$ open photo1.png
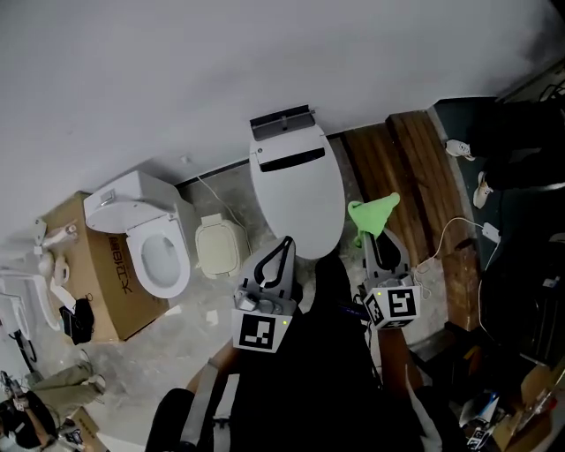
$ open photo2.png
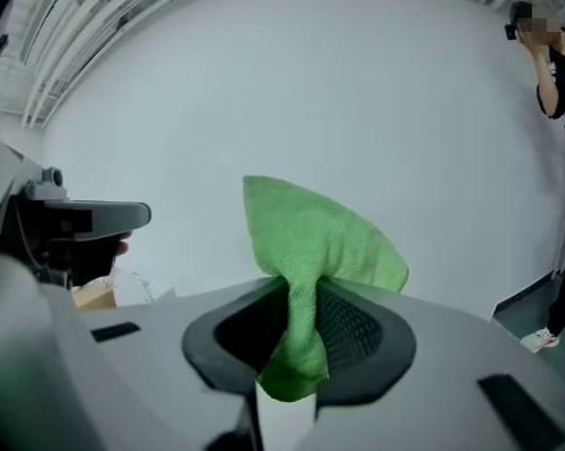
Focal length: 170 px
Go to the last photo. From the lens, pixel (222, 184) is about 72 cm away.
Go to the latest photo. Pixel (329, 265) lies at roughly 11 cm from the camera.
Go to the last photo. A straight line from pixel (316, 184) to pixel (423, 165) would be 45 cm long.
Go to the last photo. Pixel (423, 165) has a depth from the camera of 53 cm.
